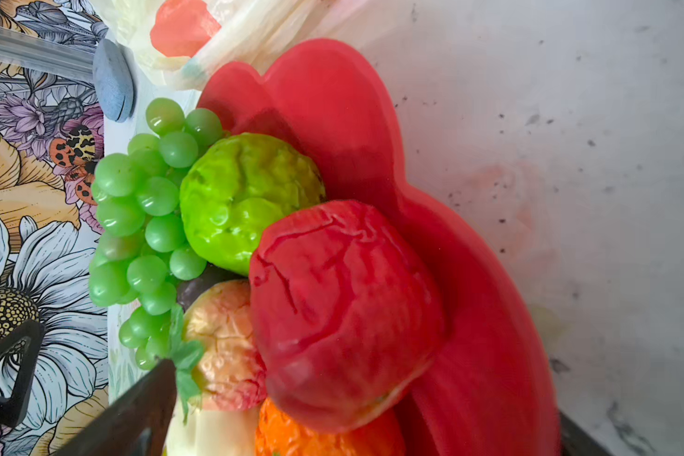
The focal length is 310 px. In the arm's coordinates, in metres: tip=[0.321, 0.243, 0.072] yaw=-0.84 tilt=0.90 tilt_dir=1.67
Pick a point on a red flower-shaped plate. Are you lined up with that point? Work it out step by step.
Red flower-shaped plate: pixel (478, 412)
Going straight down, the gripper lands at: (424, 326)
Offset right in the image ~ 0.039 m
Offset up in the image ~ 0.001 m
Image right, in the arm's axes = (cos(yaw), sin(yaw)) = (cos(-0.84), sin(-0.84)) = (0.667, -0.745)
Image up, in the arm's axes = (-sin(yaw), cos(yaw)) = (0.745, 0.667)
Move = offset right * image right + offset up * image up = 0.039 * (0.667, -0.745) + 0.001 * (0.745, 0.667) = (0.027, -0.028) m
Goal = tip + move = (0.321, 0.243) + (0.027, -0.028) = (0.348, 0.215) m
Distance to move = sqrt(0.027**2 + (-0.028)**2) = 0.039 m
Lined up (within 0.02 m)? 0.039 >= 0.02, so no
